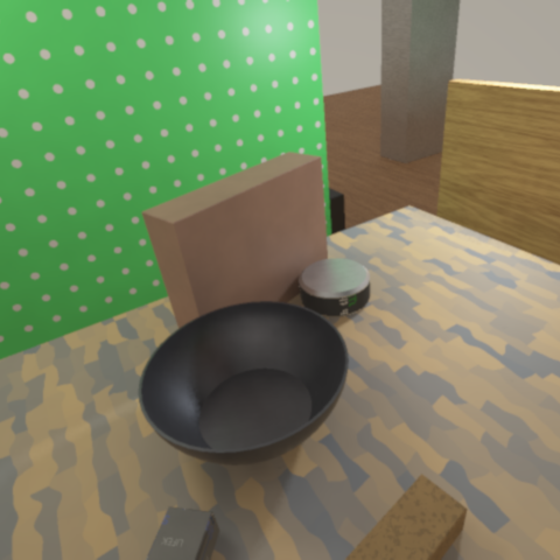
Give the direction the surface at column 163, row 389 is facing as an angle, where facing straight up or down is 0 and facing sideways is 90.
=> 62 deg
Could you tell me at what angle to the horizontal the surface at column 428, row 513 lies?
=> 0 deg
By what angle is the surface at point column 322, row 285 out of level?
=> 1 deg
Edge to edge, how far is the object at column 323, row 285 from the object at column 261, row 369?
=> 66mm
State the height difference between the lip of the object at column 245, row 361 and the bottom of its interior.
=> 57mm
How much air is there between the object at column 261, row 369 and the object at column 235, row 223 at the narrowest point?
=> 7mm
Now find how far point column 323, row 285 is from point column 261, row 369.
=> 122mm
